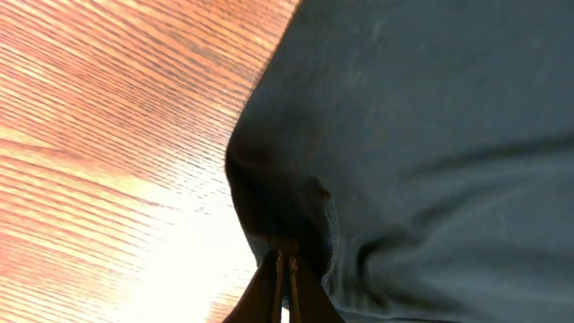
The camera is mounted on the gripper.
> Which is more close to camera, point (135, 277) or point (221, 79)?
Point (221, 79)
> Which is farther from the spot the photo was taken from, point (280, 114) or point (339, 306)?
Point (339, 306)
> Depth estimate for point (473, 44), please. Report lengths in inches.
About 6 in
